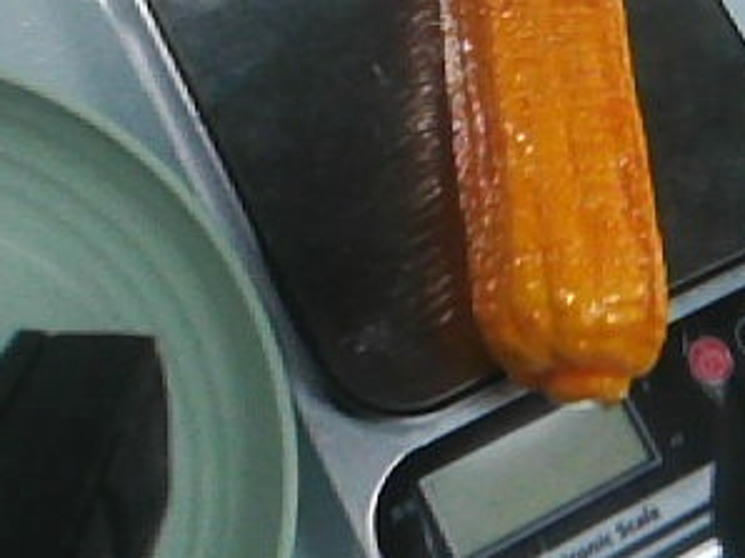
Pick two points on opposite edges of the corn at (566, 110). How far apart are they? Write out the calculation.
True size ~ 4.0 cm
Opposite edges: (453, 123), (637, 102)
Size in pixels = sqrt((637 - 453)**2 + (123 - 102)**2) = 185 px
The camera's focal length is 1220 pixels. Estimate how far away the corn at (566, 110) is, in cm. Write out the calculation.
Depth = focal length * true size / size in pixels = 1220 * 4.0 / 185 = 26.4 cm
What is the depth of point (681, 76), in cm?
31.0
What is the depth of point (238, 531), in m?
0.262
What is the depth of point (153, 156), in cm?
30.5
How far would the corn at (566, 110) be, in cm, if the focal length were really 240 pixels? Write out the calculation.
Depth = focal length * true size / size in pixels = 240 * 4.0 / 185 = 5.2 cm
